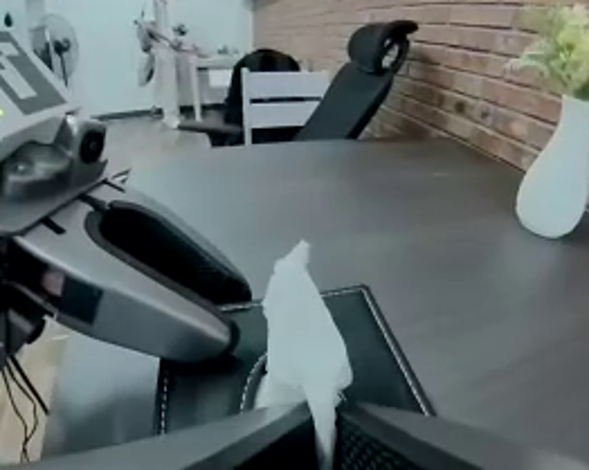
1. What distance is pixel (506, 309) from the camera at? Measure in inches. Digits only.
12.3
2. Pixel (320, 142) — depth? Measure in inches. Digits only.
31.4
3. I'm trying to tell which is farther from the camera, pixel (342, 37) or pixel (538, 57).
pixel (342, 37)
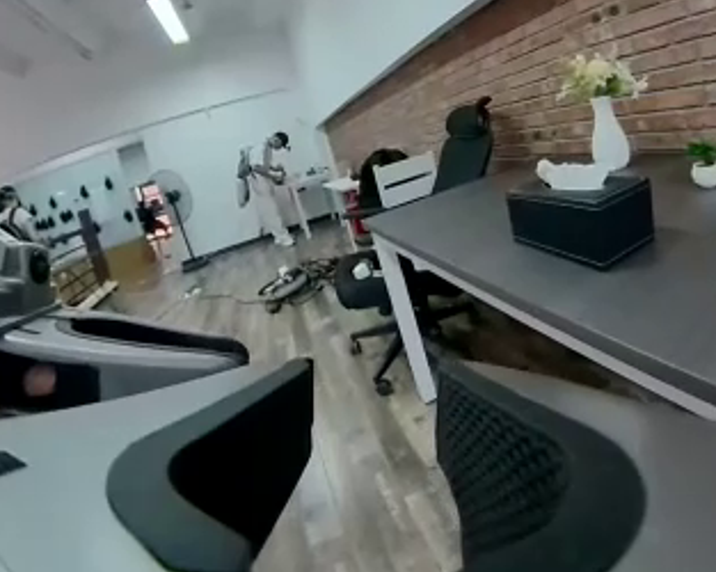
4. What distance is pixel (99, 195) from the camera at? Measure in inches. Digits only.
167.4
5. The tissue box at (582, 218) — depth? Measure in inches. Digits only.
16.0
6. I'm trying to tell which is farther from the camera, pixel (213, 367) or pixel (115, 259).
pixel (115, 259)
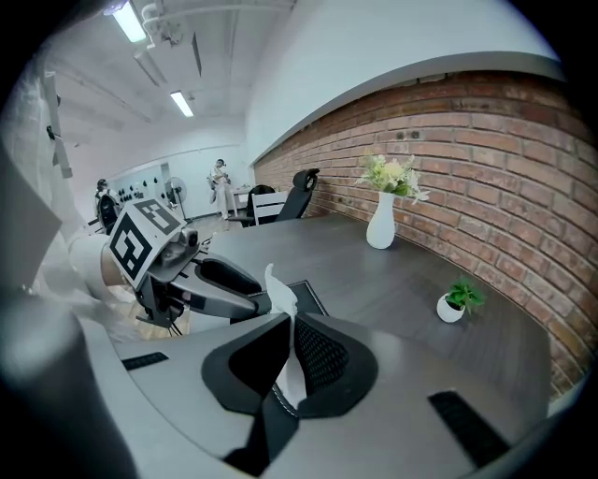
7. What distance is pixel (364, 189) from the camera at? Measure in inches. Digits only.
27.9
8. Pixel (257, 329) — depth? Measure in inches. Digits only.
3.1
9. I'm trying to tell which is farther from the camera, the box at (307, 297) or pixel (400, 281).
pixel (400, 281)
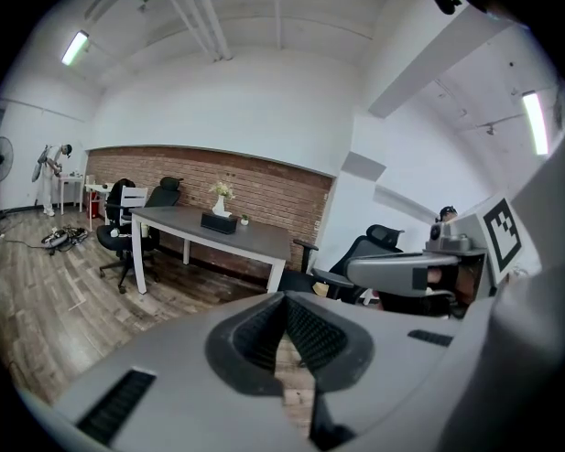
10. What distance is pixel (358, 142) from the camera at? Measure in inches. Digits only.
41.2
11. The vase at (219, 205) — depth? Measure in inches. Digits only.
51.1
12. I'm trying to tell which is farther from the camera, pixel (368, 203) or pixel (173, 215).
pixel (368, 203)
